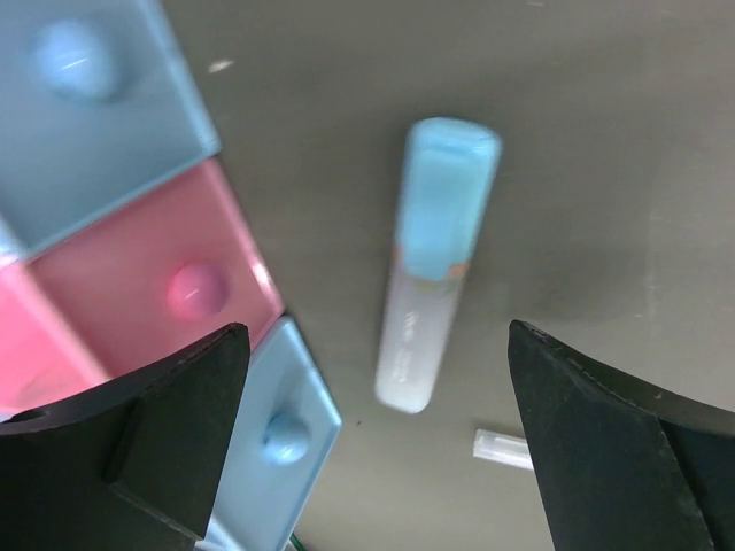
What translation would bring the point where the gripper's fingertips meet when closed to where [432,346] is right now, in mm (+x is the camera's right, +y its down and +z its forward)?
(20, 6, 11)

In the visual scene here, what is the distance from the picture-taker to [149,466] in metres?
0.088

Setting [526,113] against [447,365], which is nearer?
[526,113]

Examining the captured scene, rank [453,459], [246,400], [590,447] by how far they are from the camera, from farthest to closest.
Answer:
[453,459]
[246,400]
[590,447]

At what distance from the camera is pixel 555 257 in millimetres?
137

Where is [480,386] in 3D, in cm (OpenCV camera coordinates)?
(4.3, 4.4, 17.9)

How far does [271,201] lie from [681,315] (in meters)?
0.139

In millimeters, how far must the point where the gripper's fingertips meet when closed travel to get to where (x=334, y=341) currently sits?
52

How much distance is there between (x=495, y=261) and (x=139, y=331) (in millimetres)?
113

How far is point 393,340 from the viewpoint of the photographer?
16.3cm

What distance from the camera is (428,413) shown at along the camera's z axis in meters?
0.201

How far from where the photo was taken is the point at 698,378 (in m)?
0.142

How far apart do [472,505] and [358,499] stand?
0.075m

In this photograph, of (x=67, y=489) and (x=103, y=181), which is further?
(x=103, y=181)

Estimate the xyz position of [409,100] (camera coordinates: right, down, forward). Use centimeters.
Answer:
(1.0, -5.0, 12.7)

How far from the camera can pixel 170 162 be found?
0.469 ft

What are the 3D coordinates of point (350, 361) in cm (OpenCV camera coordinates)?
(-1.0, 3.8, 20.0)

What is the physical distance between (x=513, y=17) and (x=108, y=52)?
0.113m

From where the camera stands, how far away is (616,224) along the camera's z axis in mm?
125

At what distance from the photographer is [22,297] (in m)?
0.111

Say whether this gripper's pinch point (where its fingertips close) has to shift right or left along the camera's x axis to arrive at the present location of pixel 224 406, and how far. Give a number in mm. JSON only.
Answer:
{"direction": "left", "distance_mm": 44}

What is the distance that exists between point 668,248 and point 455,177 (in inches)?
2.47

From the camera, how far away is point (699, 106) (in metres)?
0.103

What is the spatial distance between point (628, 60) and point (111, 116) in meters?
0.138

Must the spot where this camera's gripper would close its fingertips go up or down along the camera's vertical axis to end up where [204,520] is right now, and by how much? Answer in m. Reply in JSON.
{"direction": "down", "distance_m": 0.044}

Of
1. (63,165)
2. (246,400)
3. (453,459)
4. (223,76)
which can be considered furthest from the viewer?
(453,459)
